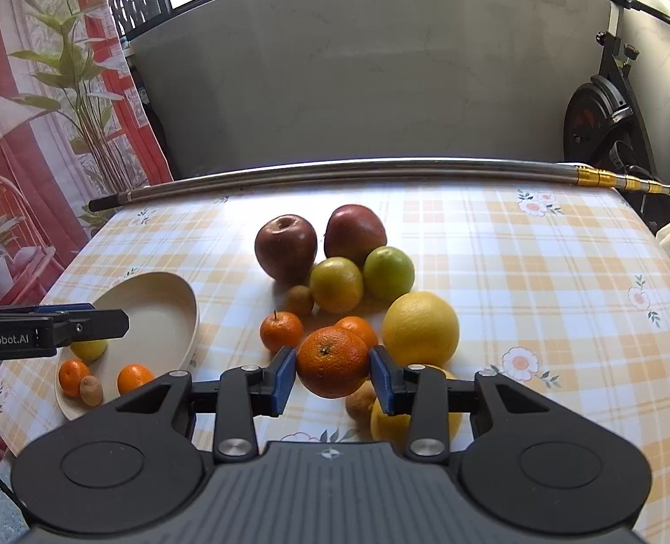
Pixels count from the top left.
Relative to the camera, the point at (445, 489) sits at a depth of 0.044 meters.
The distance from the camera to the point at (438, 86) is 1.145 meters.
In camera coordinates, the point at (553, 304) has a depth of 0.246 meters.
